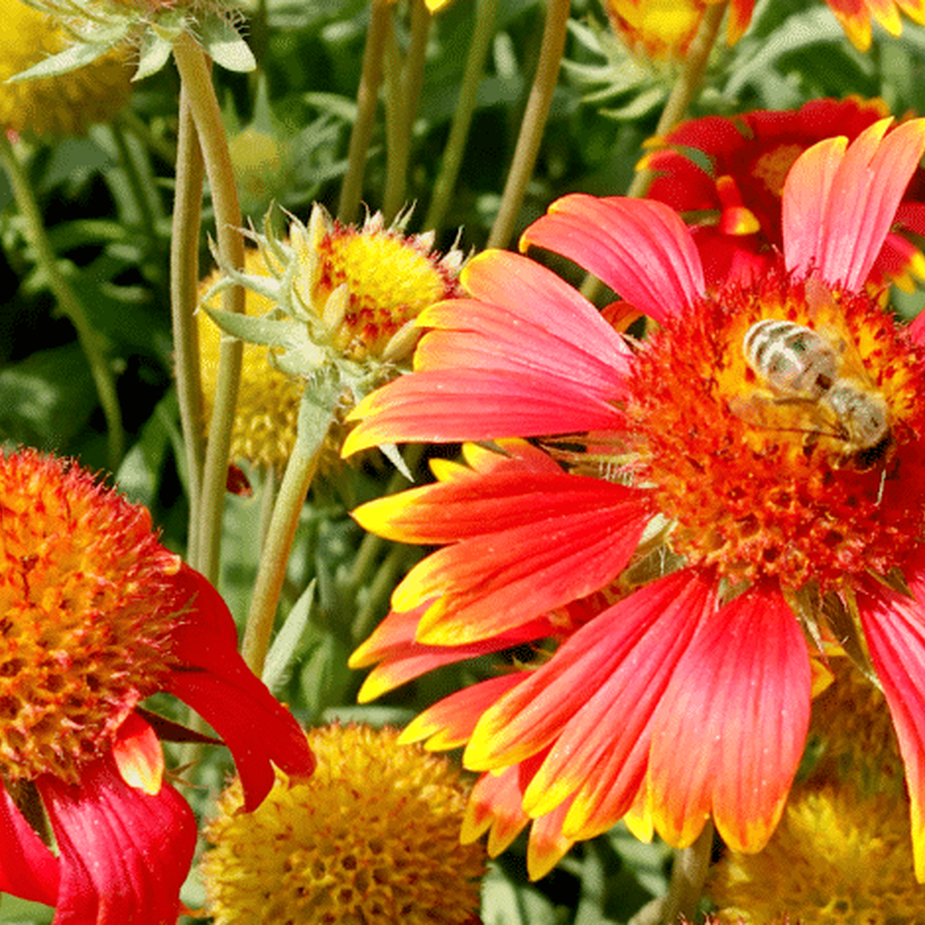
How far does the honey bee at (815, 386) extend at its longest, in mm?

14 millimetres.

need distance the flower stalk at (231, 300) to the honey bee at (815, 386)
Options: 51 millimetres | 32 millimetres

51 millimetres

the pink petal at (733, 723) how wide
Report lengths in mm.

11 millimetres.

